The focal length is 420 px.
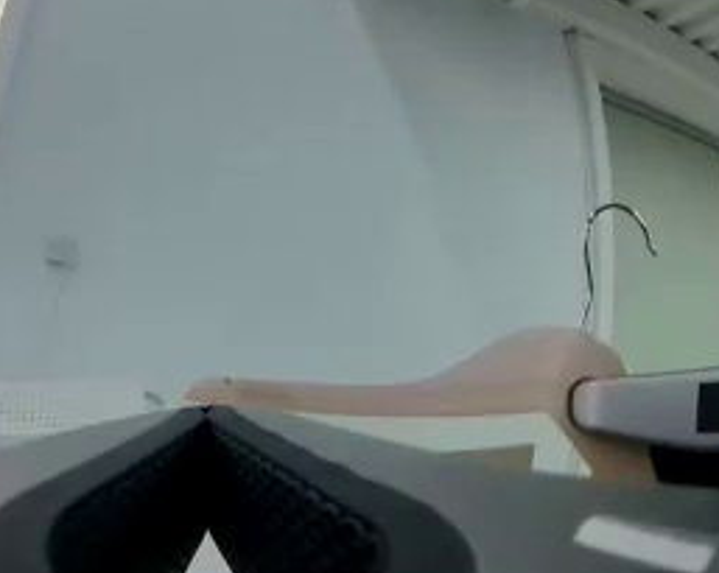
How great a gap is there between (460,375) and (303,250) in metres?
1.112

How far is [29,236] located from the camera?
962mm

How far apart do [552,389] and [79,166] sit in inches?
50.18

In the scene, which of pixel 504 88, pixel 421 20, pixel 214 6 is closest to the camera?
pixel 214 6

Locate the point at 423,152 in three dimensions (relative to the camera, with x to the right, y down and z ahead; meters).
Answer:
(0.241, -0.461, 1.486)

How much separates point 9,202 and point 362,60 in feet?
4.229

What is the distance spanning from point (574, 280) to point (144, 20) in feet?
6.312

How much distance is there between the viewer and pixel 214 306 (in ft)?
3.917

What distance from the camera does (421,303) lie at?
1475 mm

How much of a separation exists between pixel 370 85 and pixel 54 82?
1.083 m

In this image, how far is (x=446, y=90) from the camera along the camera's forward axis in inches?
60.52

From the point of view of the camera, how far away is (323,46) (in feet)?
4.375

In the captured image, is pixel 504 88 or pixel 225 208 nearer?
pixel 225 208

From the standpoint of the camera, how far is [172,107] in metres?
1.125

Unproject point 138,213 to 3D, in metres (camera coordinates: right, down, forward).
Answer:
(-0.634, -0.202, 1.096)

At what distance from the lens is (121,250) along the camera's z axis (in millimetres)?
1079

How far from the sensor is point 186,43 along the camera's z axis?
3.731 feet

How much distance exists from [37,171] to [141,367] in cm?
68.1

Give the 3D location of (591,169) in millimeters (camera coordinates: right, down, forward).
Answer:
(1054, -474, 1863)

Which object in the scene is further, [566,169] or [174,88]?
[566,169]

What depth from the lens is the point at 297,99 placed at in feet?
4.248

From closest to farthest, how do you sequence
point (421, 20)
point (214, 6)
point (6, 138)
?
point (6, 138)
point (214, 6)
point (421, 20)

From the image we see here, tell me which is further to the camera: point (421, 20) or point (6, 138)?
point (421, 20)
